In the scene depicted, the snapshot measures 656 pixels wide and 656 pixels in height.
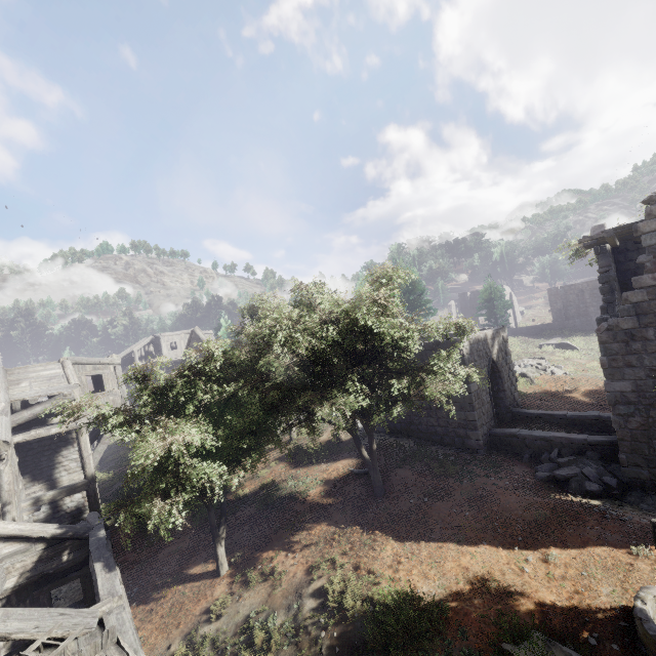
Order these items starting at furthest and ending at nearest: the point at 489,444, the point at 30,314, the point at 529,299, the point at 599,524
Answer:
the point at 30,314
the point at 529,299
the point at 489,444
the point at 599,524

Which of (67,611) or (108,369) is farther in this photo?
(108,369)

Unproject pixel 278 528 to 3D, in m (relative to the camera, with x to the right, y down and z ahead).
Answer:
(-1.85, 7.45, 12.20)

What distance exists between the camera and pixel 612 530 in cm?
905

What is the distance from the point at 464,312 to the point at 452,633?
4482cm

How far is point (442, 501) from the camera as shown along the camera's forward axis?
11.2m

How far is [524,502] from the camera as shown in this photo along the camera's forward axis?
35.1ft

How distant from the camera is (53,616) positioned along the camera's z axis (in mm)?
6062

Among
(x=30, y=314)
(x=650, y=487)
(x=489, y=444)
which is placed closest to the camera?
(x=650, y=487)

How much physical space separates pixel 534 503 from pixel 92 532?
45.1 ft

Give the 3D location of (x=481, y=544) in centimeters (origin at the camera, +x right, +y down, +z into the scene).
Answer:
(431, 610, 923)

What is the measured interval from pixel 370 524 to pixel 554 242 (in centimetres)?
8573

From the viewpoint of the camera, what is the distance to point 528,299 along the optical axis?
65500 mm

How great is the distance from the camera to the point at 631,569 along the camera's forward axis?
308 inches

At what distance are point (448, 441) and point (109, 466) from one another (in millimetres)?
27142

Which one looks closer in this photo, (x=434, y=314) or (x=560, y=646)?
(x=560, y=646)

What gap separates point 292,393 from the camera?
11906 millimetres

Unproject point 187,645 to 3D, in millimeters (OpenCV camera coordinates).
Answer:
(-3894, 8765, 9062)

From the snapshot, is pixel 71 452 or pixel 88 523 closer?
pixel 88 523

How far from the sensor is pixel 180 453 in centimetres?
789

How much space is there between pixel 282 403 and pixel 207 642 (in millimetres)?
6622

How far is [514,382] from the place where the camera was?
18.4 m

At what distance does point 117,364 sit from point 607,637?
846 inches
